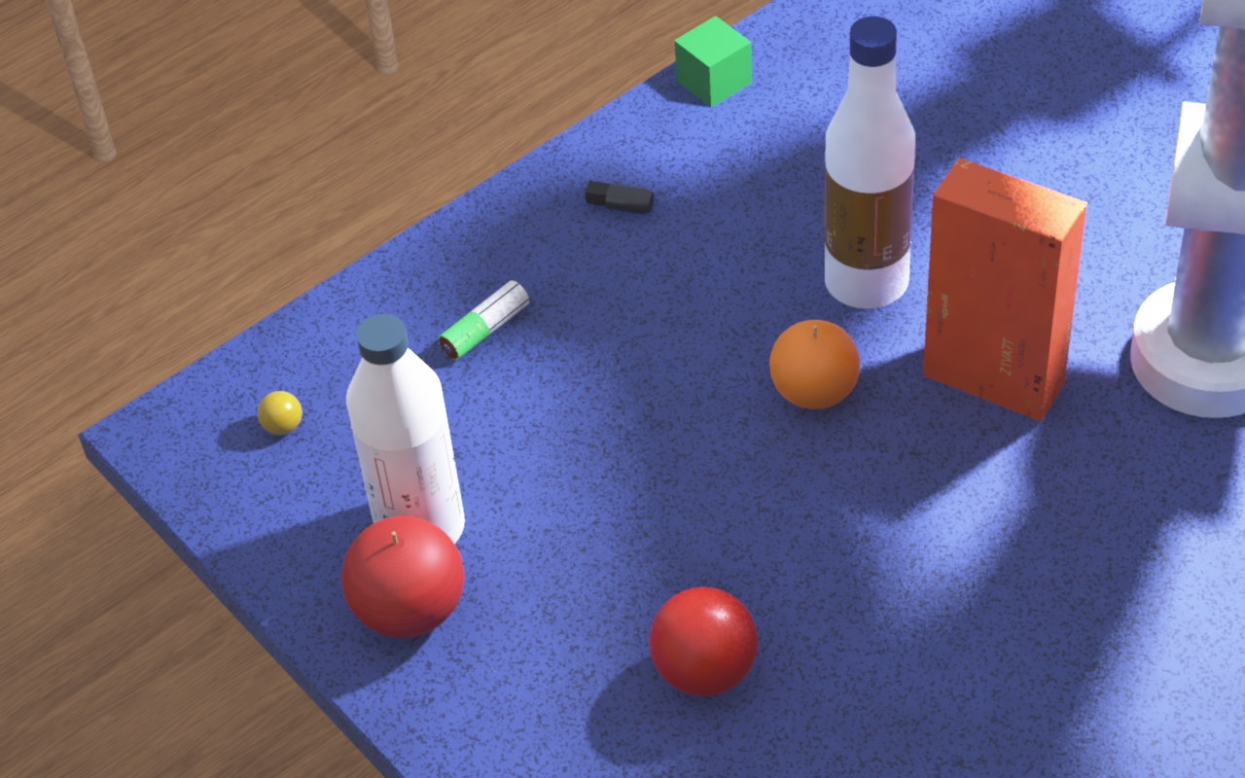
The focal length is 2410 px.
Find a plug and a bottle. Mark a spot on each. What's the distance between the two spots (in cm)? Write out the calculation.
Plug: at (620, 196), depth ≈ 176.4 cm
Bottle: at (402, 430), depth ≈ 147.8 cm
Difference across the image ≈ 21.3 cm
Depth difference = 176.4 − 147.8 = 28.6 cm
Straight-line distance = √(difference across the image² + depth difference²) = √(21.3² + 28.6²) = 35.7 cm
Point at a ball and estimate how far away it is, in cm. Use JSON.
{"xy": [279, 412], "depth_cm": 163.3}
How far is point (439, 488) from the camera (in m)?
1.53
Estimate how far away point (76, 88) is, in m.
2.96
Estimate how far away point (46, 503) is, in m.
2.69
